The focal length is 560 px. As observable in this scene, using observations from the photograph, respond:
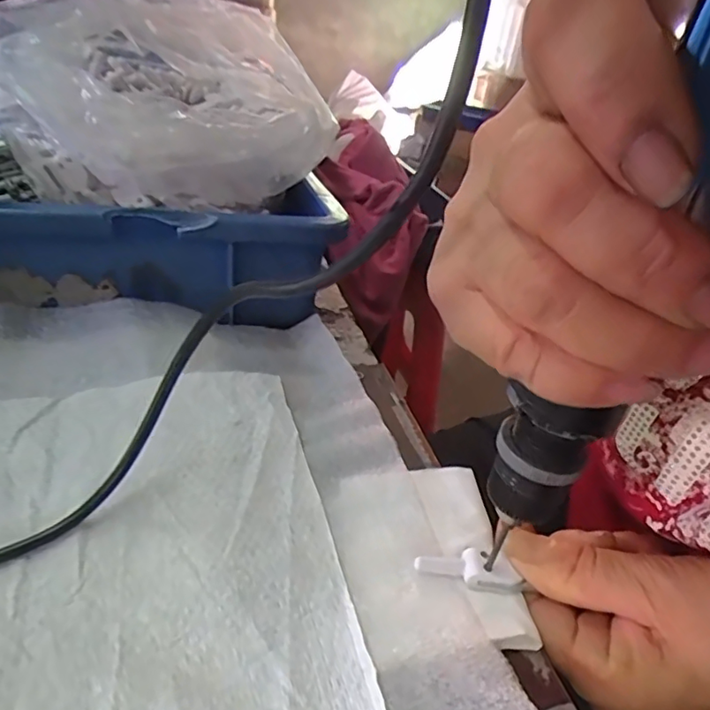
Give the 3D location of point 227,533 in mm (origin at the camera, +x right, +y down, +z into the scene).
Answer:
(-49, 69, 217)

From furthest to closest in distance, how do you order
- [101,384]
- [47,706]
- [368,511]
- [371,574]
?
[101,384] > [368,511] > [371,574] > [47,706]

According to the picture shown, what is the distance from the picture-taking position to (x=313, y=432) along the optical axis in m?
0.278

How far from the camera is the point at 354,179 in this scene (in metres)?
0.802

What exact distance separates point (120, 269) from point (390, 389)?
0.531 feet

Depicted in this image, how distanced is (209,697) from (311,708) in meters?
0.030

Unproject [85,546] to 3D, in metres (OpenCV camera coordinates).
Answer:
(-0.097, 0.069, 0.207)

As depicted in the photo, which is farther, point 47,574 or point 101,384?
point 101,384

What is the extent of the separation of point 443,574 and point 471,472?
5.7 cm

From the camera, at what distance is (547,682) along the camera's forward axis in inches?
7.20

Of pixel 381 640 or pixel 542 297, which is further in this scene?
pixel 381 640

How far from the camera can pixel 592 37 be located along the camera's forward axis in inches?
4.03

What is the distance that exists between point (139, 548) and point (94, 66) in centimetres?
37.4

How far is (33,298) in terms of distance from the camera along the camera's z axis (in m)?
0.316

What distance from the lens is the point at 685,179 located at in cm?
9.9

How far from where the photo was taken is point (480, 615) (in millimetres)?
194

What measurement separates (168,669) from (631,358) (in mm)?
161

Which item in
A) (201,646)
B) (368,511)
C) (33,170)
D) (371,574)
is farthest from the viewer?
(33,170)

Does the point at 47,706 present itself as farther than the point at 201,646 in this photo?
No

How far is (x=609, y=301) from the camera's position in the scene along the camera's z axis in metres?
0.117

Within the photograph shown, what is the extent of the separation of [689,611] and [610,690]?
0.037 metres

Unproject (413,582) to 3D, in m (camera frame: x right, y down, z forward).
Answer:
(0.022, 0.085, 0.207)

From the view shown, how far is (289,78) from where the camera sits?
0.431m
